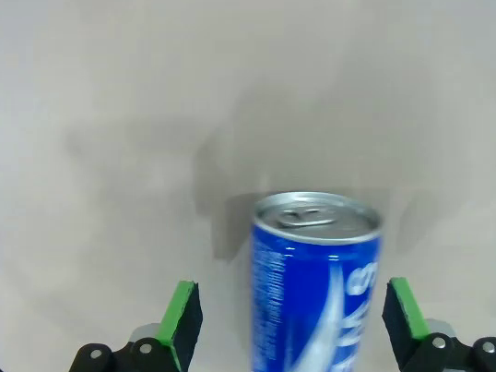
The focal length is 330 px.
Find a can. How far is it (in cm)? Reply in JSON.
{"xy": [315, 239], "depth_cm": 11.5}
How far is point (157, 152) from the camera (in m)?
0.152
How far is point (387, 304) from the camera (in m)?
0.127
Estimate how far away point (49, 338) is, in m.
0.197
